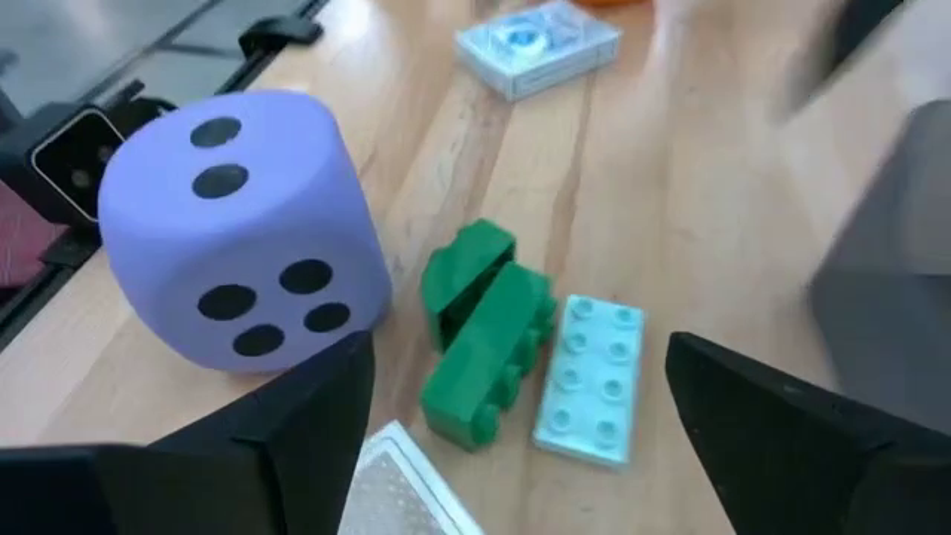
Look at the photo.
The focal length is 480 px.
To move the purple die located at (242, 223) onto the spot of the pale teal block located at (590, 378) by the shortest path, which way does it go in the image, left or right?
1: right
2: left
1
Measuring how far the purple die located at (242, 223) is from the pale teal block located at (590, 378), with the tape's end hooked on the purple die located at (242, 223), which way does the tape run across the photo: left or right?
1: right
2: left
1
